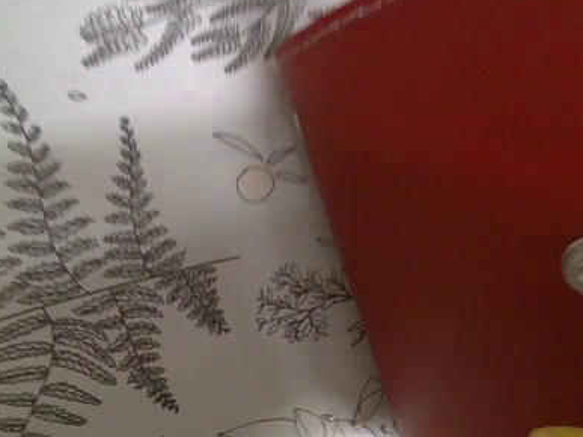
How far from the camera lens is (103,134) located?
118 mm

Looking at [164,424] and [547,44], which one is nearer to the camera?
[547,44]

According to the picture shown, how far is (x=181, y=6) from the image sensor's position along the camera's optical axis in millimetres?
124

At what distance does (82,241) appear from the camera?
0.116 m

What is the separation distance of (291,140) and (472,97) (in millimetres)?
49

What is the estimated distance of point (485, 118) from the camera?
0.091m

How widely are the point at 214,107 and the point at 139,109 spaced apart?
16 mm

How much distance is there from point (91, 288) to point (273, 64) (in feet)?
0.204

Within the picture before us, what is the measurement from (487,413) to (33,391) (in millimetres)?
87

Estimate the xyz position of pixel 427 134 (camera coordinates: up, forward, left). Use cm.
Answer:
(1.4, 9.9, -2.2)

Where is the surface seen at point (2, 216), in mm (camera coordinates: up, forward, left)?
(0, 111, 56)

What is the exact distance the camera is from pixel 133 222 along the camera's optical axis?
12.0cm

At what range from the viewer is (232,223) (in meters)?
0.127

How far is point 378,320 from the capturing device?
0.405ft

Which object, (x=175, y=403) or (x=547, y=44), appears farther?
(x=175, y=403)

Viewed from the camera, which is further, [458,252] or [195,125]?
[195,125]

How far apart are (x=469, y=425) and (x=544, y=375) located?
0.070 ft

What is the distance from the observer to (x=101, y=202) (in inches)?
4.63

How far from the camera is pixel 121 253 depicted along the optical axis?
119mm

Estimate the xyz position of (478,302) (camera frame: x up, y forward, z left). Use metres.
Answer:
(-0.014, 0.102, -0.032)
